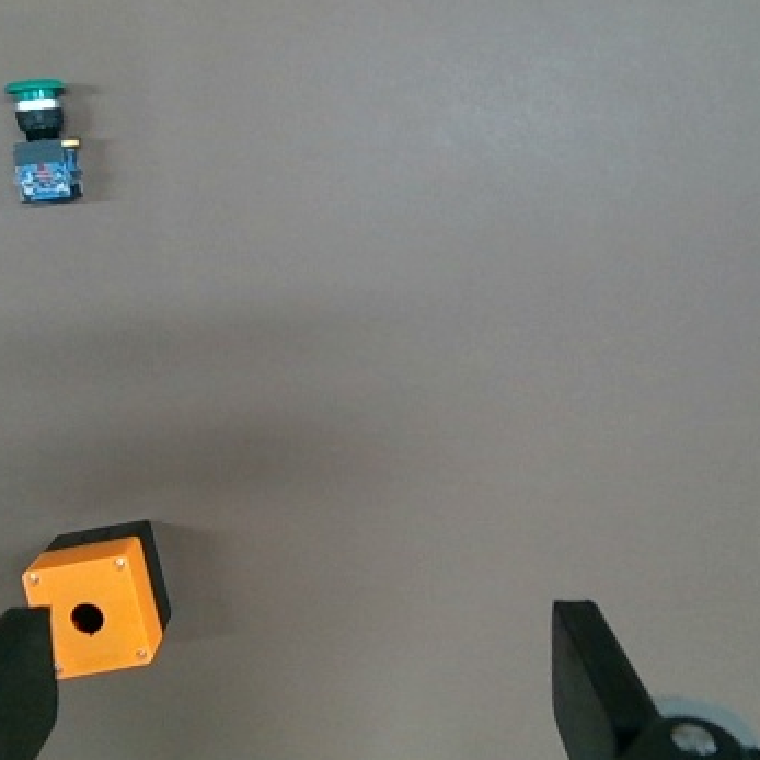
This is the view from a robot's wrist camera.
Would the gripper still be short of the orange box @ (99, 581) after advancing 200 mm in the direction it points? Return a boolean. True
Left/right offset of the orange box @ (99, 581) with respect to the end effector? Left: 157 mm.
